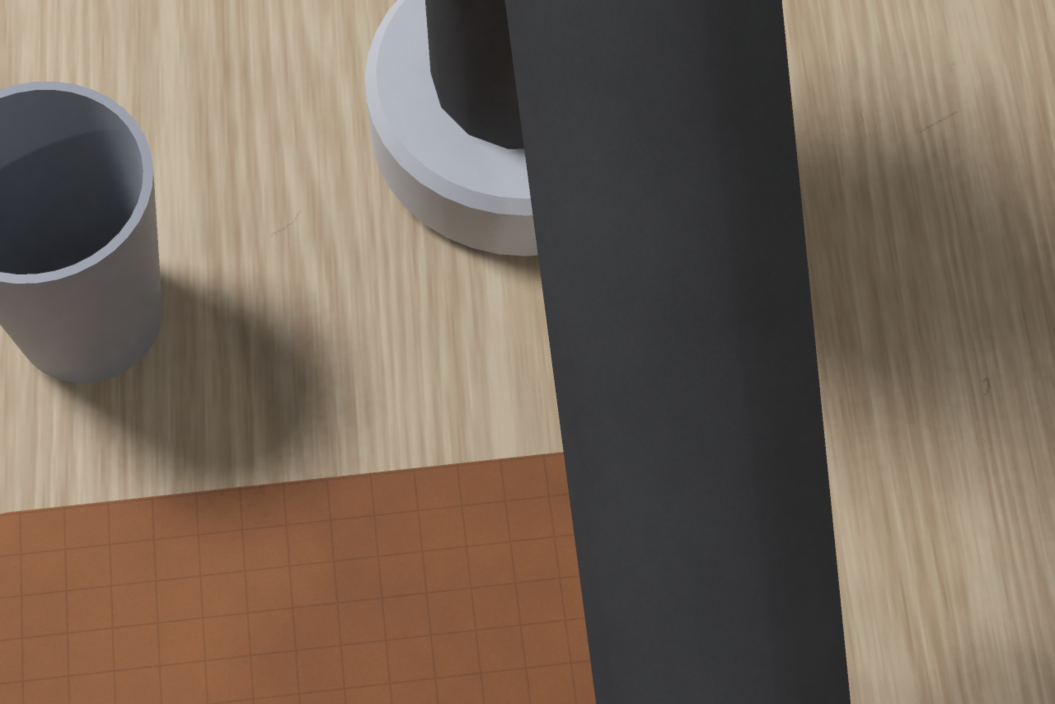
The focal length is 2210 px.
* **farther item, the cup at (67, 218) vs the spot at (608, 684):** the cup at (67, 218)
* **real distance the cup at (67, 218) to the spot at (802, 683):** 32.1 centimeters
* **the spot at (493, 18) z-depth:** 65.9 centimeters
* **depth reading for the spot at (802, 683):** 51.8 centimeters
